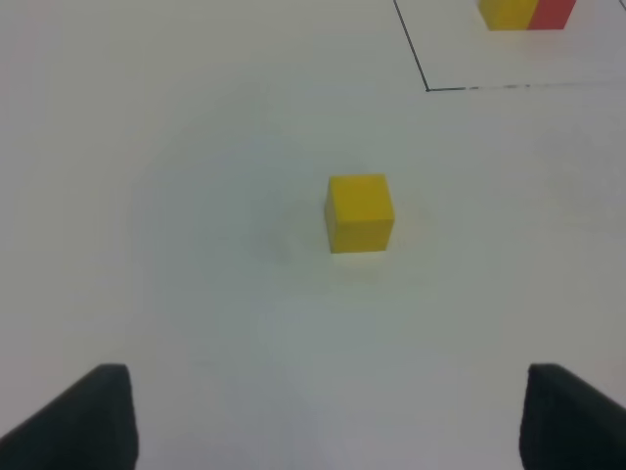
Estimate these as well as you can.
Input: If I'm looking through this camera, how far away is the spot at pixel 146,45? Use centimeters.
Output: 50.8 cm
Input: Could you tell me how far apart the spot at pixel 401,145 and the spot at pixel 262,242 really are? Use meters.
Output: 0.135 m
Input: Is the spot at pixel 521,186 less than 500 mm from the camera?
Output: Yes
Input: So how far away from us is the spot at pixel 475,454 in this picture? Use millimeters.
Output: 319 mm
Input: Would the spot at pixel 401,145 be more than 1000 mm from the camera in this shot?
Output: No
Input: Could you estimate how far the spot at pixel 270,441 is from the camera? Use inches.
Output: 12.6 in
